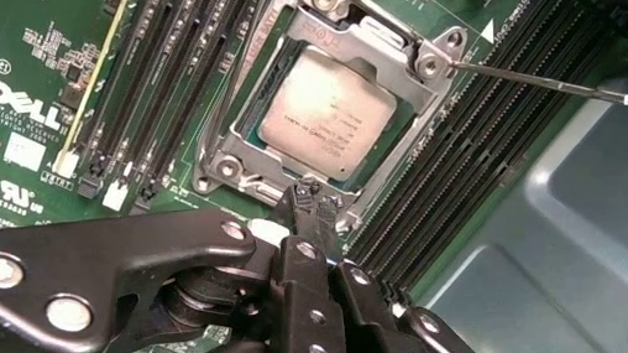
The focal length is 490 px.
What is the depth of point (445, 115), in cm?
19.2
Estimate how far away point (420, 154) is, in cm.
19.9
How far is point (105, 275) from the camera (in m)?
0.082
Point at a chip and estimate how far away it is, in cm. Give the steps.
Position in the image: (326, 115)
Endpoints: (279, 89), (372, 145)
Size in pixels = sqrt((372 - 279)^2 + (145 - 89)^2) = 109 px
True size ≈ 4.2 cm
Depth = focal length * true size / size in pixels = 490 * 4.2 / 109 = 18.9 cm
